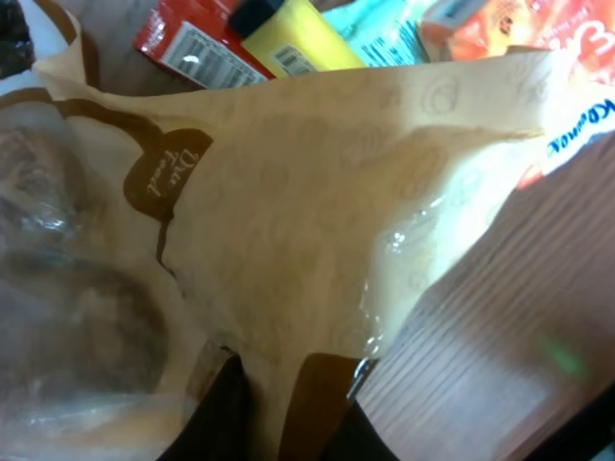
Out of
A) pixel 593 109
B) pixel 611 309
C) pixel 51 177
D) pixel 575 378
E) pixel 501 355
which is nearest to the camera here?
pixel 51 177

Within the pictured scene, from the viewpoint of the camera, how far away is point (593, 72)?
5.43 inches

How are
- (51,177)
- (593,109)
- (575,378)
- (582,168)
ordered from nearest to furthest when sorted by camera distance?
1. (51,177)
2. (593,109)
3. (582,168)
4. (575,378)

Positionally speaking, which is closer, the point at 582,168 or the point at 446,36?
the point at 446,36

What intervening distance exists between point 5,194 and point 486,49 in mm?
146

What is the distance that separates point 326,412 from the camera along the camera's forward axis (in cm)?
6.6

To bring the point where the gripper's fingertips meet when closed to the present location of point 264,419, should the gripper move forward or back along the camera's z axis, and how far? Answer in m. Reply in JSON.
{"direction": "back", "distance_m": 0.022}

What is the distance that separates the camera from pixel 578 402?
1.058ft

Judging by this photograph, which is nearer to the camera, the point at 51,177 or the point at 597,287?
the point at 51,177

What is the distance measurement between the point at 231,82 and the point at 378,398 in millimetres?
198

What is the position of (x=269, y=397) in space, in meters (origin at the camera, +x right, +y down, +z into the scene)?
(-0.007, 0.029, 0.072)

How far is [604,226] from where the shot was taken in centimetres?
25.3

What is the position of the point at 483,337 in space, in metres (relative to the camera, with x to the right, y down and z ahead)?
(0.106, 0.065, 0.256)

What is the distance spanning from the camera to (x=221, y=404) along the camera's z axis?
0.229 ft

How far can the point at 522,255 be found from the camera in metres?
0.239

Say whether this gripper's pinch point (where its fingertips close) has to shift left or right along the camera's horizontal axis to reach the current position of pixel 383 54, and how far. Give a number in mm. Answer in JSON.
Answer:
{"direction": "right", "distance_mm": 30}

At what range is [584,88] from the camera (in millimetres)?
142

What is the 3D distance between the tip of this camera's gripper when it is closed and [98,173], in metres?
0.081

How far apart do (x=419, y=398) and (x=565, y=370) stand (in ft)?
0.400

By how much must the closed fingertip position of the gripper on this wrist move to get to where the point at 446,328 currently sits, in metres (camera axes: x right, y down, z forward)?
(0.084, 0.022, 0.147)

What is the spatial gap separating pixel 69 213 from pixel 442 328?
0.658ft

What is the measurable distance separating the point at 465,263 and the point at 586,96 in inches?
4.11

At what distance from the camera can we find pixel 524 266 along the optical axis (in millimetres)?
243

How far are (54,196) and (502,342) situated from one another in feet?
0.847

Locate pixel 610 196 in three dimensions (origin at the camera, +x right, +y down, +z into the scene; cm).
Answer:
(17.2, -1.9, 24.4)

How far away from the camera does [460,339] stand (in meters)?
0.251

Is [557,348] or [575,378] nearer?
[557,348]
